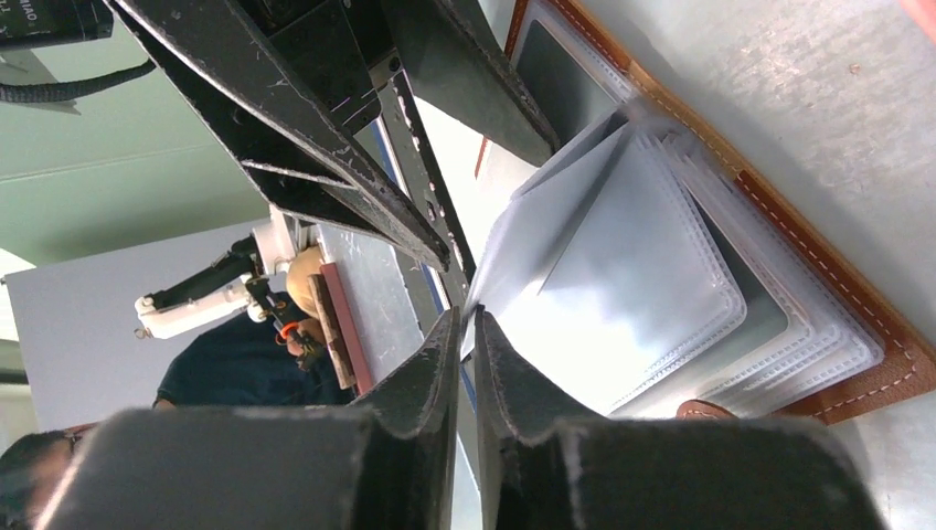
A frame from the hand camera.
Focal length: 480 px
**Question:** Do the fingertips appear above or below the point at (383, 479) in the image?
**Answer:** above

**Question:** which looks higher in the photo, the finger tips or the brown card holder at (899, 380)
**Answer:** the finger tips

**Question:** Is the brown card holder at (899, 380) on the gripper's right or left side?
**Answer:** right

